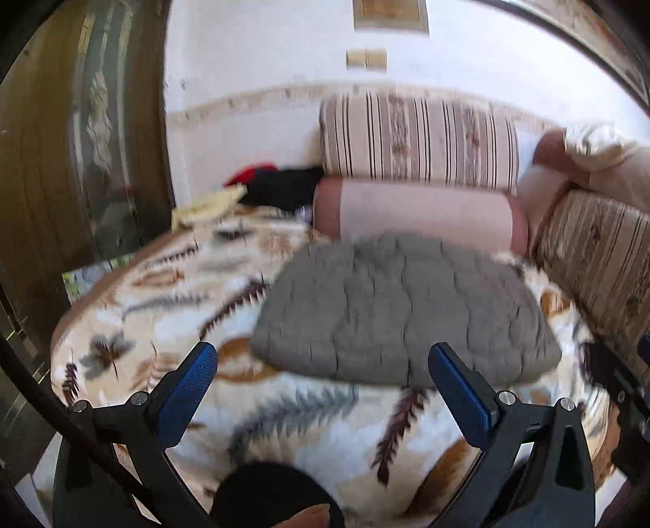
From where this photo was taken, how far away is the point at column 177, row 98?
(A) 31 centimetres (B) 94 centimetres (C) 54 centimetres (D) 165 centimetres
B
Compare the point at column 335, row 440 with the point at column 405, row 308: which one is closer to the camera?
(A) the point at column 335, row 440 (B) the point at column 405, row 308
A
Determine whether the point at column 221, row 156 or the point at column 368, row 451 is closer to the camera.
(A) the point at column 221, row 156 (B) the point at column 368, row 451
B
What is the depth value of the point at column 252, row 150?
(A) 469 centimetres (B) 173 centimetres (C) 285 centimetres (D) 105 centimetres
D
How far into the scene is the point at column 390, row 321, counting from the camera?
(A) 68 centimetres (B) 8 centimetres (C) 16 centimetres (D) 33 centimetres
D
Estimate the true distance between the point at column 405, row 308 and the point at column 368, row 451.
(A) 41 centimetres (B) 10 centimetres (C) 21 centimetres (D) 81 centimetres
C
Taking depth into account, what's the distance between the point at column 177, row 98 and the point at column 390, row 321?
(A) 914 centimetres (B) 271 centimetres (C) 147 centimetres (D) 497 centimetres
C
